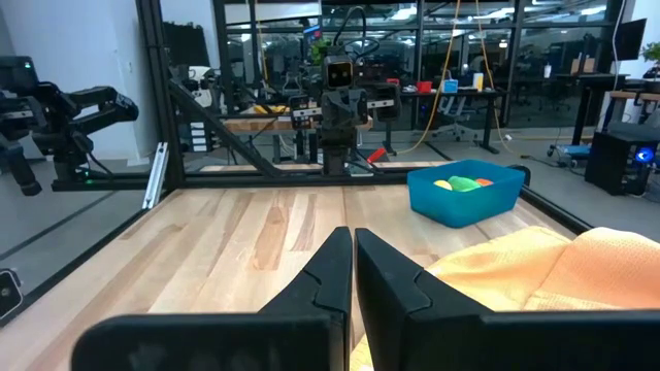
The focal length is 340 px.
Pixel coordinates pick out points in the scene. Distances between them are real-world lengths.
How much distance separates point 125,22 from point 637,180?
5.409m

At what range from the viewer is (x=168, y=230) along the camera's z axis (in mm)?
544

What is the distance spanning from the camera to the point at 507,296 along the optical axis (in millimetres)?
369

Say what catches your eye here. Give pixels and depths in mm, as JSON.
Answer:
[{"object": "blue tupperware", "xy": [465, 206], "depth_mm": 519}]

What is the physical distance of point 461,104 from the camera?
4498 millimetres

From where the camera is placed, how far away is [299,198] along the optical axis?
0.671 meters

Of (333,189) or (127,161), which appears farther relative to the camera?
(127,161)

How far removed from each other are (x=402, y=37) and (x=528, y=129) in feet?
7.095

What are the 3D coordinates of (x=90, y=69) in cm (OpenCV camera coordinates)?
(-260.4, -126.1, 364.1)

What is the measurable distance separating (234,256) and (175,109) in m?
0.393

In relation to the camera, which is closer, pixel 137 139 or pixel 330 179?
pixel 330 179

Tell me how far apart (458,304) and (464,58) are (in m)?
4.953

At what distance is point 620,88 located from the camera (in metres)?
3.076

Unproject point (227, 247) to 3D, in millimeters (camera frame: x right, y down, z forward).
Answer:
(-146, 92, 486)

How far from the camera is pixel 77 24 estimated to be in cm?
351.1

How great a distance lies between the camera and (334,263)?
0.078m

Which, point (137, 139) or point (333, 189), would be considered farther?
point (137, 139)

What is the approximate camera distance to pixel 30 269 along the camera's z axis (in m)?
0.440
